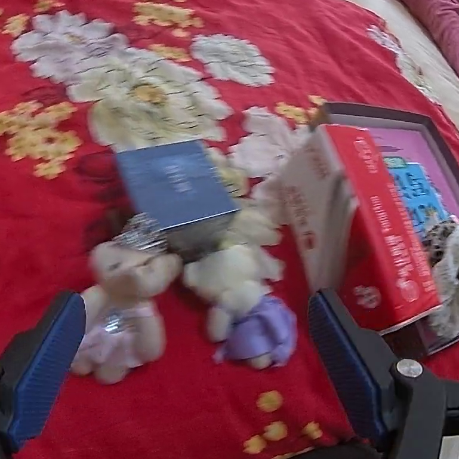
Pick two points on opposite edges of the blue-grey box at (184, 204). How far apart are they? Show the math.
Real size ~ 9.8 cm
Endpoints: (151, 146), (211, 252)
Size in pixels = sqrt((211 - 151)**2 + (252 - 146)**2) = 122 px
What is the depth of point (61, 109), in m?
0.347
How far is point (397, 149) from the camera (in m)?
0.453
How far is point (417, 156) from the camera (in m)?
0.461
